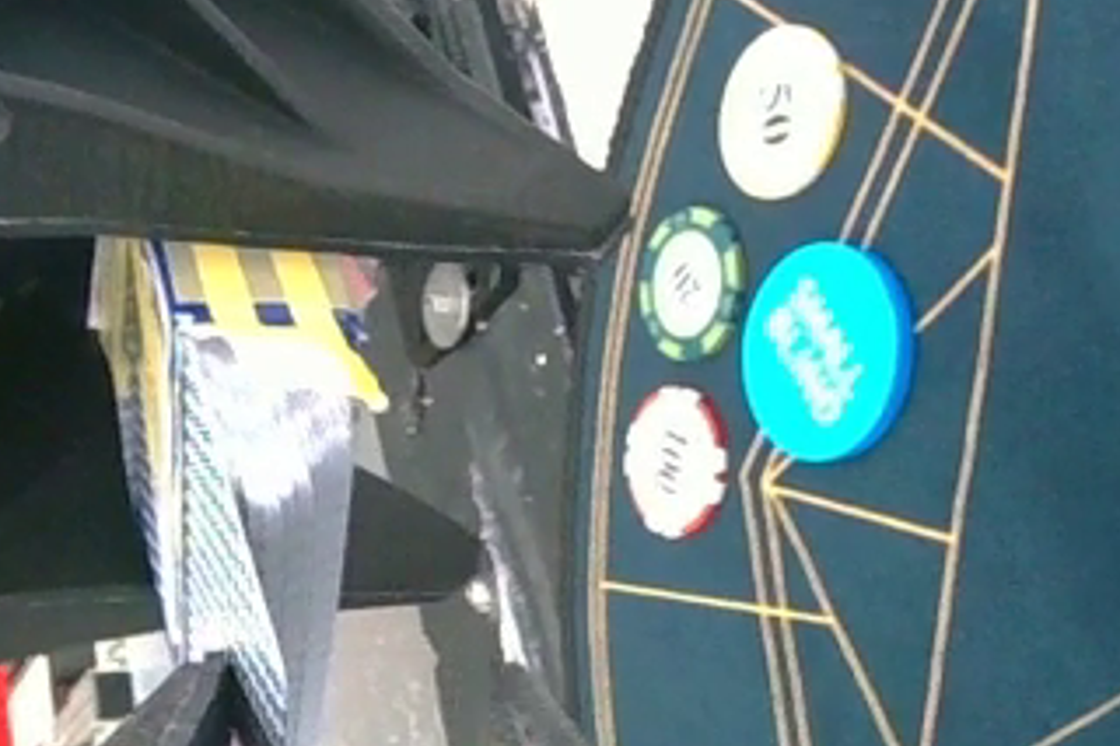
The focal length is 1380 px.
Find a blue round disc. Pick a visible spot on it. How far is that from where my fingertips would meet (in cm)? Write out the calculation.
Where the fingertips would meet: pixel (363, 695), depth ~ 14.9 cm
Blue round disc: pixel (827, 351), depth ~ 31.4 cm
Ahead = object depth - fingertip depth = 31.4 - 14.9 = 16.5 cm
Right of the fingertips ~ 10.0 cm
Down from the fingertips ~ -5.7 cm
Straight-line distance = sqrt(ahead**2 + right**2 + down**2) = sqrt(16.5**2 + 10.0**2 + (-5.7)**2) = 20.1 cm
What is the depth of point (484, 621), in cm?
47.1
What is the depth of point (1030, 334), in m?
0.272
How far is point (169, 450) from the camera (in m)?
0.162
